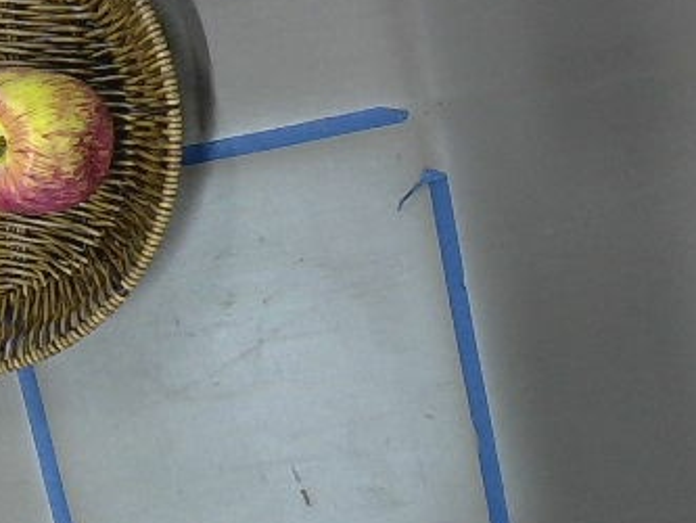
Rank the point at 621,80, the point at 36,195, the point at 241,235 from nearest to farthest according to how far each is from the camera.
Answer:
1. the point at 36,195
2. the point at 621,80
3. the point at 241,235

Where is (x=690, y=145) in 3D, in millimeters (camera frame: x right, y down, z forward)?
(172, -58, 482)

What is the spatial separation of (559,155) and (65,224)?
25.9cm

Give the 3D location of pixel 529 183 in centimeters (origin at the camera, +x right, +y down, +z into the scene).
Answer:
(9.3, -4.0, 49.3)

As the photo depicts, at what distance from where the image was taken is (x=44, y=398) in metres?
0.54

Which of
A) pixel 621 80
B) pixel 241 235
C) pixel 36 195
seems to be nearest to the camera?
pixel 36 195

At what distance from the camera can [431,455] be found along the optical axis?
1.714ft

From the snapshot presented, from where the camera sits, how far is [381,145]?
497 millimetres

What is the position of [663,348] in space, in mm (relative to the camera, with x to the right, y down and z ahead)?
(164, 45, 501)

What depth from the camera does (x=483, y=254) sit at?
0.50 meters

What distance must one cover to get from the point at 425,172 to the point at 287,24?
10.3 cm

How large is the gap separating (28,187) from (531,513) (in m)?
0.31

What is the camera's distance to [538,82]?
1.587 feet

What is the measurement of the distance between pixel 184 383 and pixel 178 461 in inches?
1.76

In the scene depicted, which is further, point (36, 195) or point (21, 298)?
point (21, 298)

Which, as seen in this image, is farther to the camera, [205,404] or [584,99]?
[205,404]

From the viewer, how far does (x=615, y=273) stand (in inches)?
19.56

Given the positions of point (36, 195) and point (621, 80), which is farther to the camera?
point (621, 80)

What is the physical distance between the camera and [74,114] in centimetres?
44.9

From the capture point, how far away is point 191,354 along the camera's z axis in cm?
52.5

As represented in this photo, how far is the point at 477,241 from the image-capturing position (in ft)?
1.64

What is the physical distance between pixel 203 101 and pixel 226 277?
0.09 metres

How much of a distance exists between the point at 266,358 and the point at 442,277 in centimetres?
10.4
